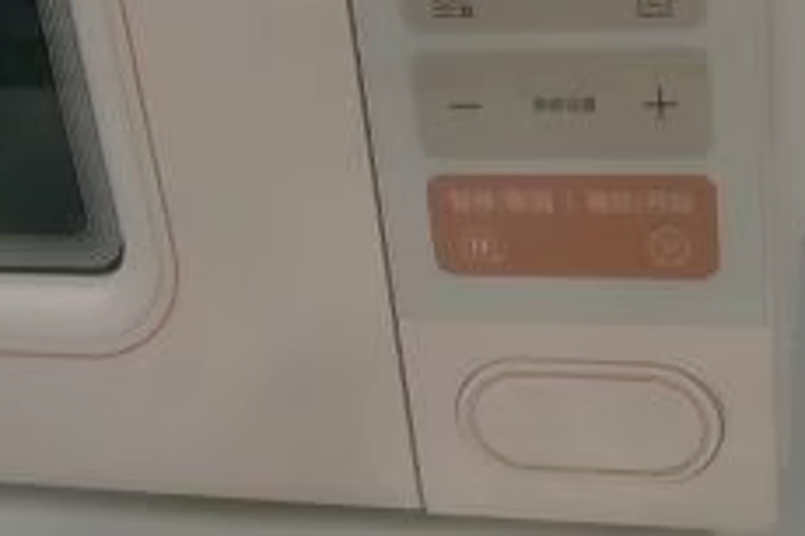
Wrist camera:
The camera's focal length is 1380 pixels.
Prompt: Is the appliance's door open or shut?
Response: The door appears to be shut.

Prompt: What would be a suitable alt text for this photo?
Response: A blurry close-up of the lower right corner of a pale microwave-like appliance with its control panel.

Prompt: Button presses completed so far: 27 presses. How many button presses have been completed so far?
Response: 27 presses have been completed so far.

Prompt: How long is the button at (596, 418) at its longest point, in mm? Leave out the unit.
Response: 57

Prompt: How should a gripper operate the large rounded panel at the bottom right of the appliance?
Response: Press it gently near its centre.

